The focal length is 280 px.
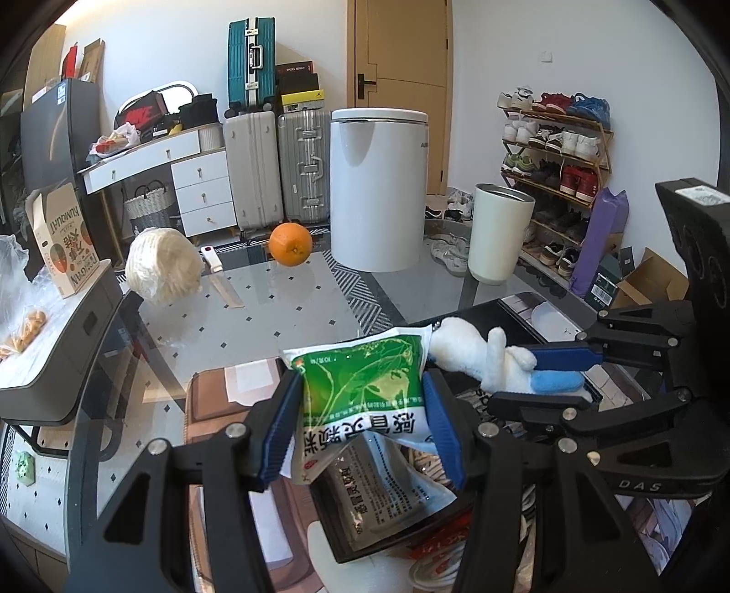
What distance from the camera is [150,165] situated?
3.628 feet

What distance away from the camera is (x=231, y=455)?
0.063 m

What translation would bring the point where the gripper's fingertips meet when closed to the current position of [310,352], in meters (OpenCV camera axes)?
(-0.026, -0.010, 0.004)

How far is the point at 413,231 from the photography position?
15.40 inches

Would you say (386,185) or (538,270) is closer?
(386,185)

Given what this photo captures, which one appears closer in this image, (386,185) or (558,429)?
(558,429)

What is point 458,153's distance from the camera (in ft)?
6.928

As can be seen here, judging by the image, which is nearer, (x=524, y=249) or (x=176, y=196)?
(x=176, y=196)

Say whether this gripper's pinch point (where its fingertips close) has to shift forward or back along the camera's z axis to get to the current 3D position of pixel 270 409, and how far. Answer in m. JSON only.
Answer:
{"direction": "back", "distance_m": 0.042}

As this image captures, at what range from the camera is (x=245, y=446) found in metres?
0.070

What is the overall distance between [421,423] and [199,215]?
1.767m

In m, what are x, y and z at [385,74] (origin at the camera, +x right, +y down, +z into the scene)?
(0.174, -1.785, 1.643)

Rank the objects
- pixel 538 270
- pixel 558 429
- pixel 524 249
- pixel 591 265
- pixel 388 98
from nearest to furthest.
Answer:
1. pixel 558 429
2. pixel 538 270
3. pixel 591 265
4. pixel 524 249
5. pixel 388 98

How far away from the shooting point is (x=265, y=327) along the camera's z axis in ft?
0.982

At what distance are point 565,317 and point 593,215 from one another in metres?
1.141

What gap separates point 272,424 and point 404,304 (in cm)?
27.1

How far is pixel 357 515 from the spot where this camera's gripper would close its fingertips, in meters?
0.096

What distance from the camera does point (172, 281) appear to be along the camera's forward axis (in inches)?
12.28

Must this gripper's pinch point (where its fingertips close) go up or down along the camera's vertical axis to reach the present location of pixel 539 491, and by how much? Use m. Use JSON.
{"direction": "down", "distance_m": 0.023}

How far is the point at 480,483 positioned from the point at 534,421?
0.069 m

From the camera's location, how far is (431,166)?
7.409 ft

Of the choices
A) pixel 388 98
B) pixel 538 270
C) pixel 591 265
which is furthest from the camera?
pixel 388 98

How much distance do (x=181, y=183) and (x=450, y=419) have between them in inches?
69.68

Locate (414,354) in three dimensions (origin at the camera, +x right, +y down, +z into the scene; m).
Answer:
(0.024, 0.024, 0.130)

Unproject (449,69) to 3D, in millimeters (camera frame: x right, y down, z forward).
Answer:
(746, -2028, 1704)

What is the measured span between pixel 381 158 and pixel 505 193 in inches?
7.53

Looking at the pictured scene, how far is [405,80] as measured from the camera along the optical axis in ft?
5.629
